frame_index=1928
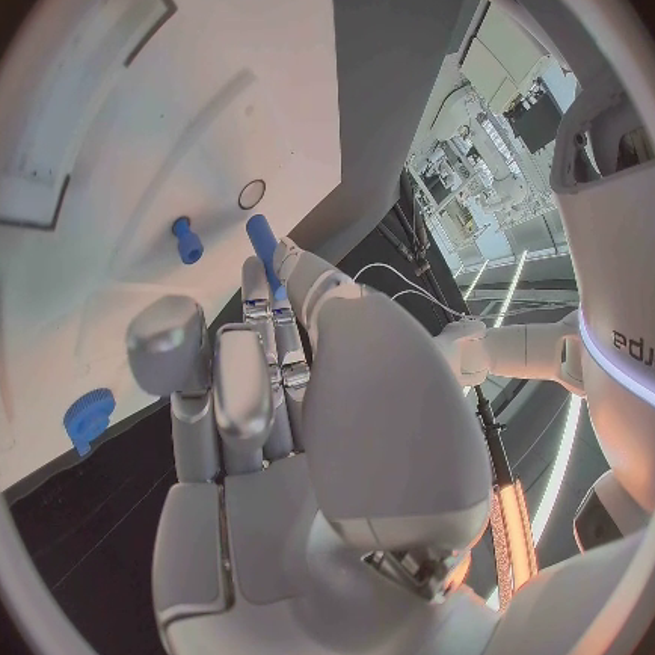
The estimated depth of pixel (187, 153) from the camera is seventy millimetres.
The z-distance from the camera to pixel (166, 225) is eighty-nine millimetres.
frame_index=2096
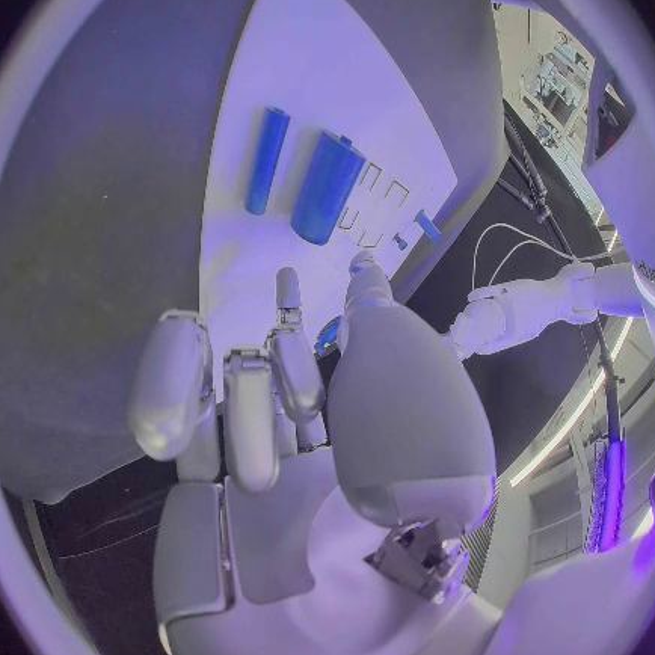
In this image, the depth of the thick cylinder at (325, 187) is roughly one hundred twenty-three millimetres.
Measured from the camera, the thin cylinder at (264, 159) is ninety-three millimetres away.
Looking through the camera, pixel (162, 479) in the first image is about five hundred fifty-nine millimetres away.
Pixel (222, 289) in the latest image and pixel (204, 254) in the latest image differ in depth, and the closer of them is pixel (204, 254) in the latest image.
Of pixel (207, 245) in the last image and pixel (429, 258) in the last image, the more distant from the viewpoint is pixel (429, 258) in the last image.
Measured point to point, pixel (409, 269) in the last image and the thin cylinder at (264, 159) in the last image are four hundred sixty-six millimetres apart.
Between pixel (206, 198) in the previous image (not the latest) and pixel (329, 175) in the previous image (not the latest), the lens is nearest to pixel (206, 198) in the previous image (not the latest).
